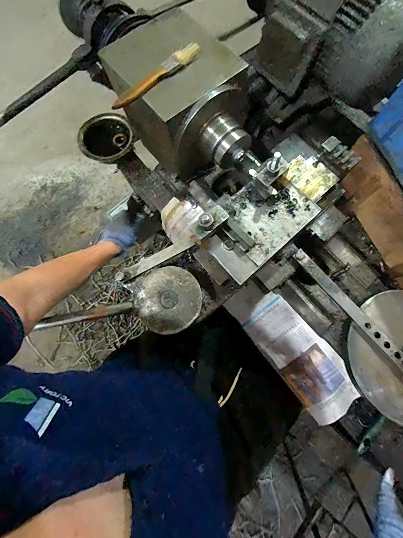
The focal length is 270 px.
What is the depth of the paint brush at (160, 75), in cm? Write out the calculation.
Edges: (113, 110), (199, 45)
Actual span across the view: about 15.0 cm
Span in the image = sqrt((199 - 113)^2 + (110 - 45)^2) = 108 px
Distance = focal length * actual span / span in the image = 270 * 15.0 / 108 = 37.5 cm
